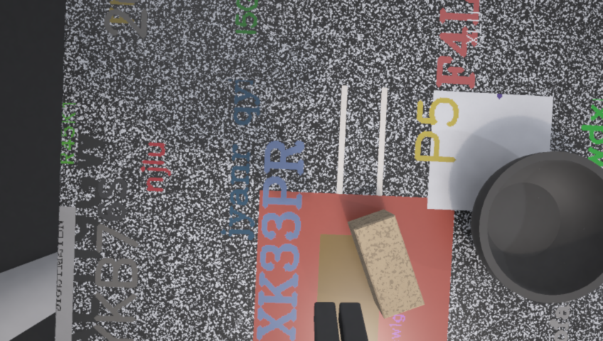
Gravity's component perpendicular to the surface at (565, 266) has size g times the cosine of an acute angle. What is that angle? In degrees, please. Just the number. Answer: 52
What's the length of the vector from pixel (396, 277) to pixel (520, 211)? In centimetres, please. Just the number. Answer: 9.2
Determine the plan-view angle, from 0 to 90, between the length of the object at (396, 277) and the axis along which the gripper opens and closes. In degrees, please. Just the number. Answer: 70
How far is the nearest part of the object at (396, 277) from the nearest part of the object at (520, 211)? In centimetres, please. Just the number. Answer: 3.8
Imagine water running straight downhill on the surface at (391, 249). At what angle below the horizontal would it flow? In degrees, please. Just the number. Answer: 0
